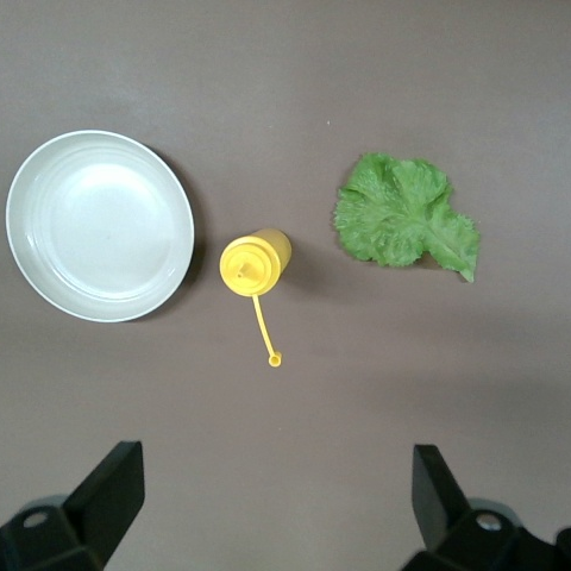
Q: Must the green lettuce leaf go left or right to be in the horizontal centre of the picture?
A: left
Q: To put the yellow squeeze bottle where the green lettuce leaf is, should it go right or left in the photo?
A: right
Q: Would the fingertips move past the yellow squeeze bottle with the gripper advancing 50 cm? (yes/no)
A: yes
